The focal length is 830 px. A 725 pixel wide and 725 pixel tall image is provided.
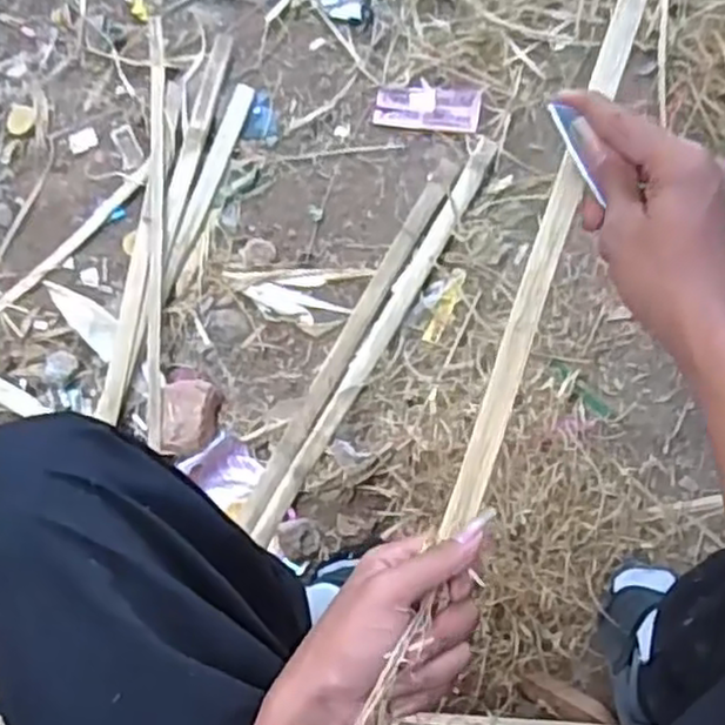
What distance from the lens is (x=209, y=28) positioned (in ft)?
3.671

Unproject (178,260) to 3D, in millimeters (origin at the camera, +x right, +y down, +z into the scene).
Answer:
(-212, -106, 1013)

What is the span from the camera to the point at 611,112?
0.461 m

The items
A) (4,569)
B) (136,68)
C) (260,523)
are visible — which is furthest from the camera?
(136,68)

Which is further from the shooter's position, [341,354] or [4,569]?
[341,354]

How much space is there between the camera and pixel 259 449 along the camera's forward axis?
934mm

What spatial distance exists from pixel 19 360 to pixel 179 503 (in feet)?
2.174

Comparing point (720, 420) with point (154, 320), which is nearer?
point (720, 420)

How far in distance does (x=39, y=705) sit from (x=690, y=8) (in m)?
1.011

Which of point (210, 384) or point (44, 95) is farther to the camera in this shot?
point (44, 95)

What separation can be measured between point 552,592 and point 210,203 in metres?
0.597

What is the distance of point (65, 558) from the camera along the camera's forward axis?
1.175 feet

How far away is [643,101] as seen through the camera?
1.024m

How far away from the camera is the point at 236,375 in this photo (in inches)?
38.61

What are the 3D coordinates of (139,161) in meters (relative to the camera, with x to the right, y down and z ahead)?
(-0.268, -0.228, 1.086)

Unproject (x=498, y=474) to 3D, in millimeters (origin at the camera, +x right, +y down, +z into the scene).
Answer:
(144, 122, 864)

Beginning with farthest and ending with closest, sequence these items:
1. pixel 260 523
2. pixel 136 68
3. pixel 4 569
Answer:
pixel 136 68 → pixel 260 523 → pixel 4 569

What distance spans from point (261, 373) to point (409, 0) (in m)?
0.484

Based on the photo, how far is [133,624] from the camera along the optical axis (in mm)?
364

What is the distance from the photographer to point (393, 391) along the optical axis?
3.054 ft

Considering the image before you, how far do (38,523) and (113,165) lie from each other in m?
0.800

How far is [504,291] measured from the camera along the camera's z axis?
966 mm

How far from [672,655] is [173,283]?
68.5 centimetres
